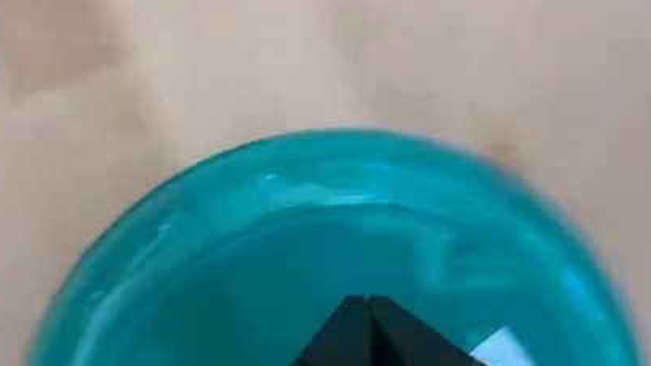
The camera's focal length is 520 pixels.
> Estimate the distance between the camera and the spot at (339, 155).
5.0 inches
> Report the depth value at the spot at (595, 7).
5.4 inches
> Distance from camera to the spot at (528, 310): does it exceed 10 inches? (Y/N)
N
> How far does the camera sit from the spot at (448, 354)?
2.9 inches
> quick q: the spot at (15, 15) under 9.2 inches from the cam? (Y/N)
Y
